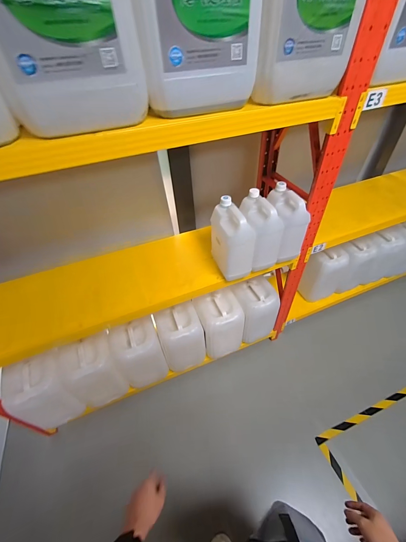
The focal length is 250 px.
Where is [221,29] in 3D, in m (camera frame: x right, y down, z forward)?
(0.041, -0.504, 0.544)

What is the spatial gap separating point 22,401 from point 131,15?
51.83 inches

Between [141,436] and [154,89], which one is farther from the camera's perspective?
[141,436]

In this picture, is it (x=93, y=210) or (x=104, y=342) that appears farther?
(x=93, y=210)

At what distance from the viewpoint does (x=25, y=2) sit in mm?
424

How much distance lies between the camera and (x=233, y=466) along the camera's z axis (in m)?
1.321

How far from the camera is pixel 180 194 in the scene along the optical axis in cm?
124.6

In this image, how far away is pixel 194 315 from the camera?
1.284 m

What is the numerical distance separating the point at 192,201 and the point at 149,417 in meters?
1.465

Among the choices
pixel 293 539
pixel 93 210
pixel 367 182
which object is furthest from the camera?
pixel 367 182

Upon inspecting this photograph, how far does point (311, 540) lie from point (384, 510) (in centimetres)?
100.4

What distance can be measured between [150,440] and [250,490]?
0.754 meters

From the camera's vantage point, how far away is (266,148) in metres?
1.179

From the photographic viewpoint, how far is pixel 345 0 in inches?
23.19

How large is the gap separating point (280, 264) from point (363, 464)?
113.4cm

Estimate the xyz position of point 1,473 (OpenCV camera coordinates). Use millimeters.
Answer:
(-1071, 1081, 1303)

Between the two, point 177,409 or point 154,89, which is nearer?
point 154,89

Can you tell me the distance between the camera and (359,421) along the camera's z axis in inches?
52.10

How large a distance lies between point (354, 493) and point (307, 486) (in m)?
0.214

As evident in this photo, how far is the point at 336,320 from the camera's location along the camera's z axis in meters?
2.167

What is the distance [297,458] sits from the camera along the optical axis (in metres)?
1.263

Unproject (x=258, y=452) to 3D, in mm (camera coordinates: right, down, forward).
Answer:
(316, 1034, 1344)

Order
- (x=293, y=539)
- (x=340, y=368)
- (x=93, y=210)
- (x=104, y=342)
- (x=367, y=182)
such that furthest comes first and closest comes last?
(x=340, y=368) > (x=367, y=182) > (x=93, y=210) > (x=104, y=342) > (x=293, y=539)
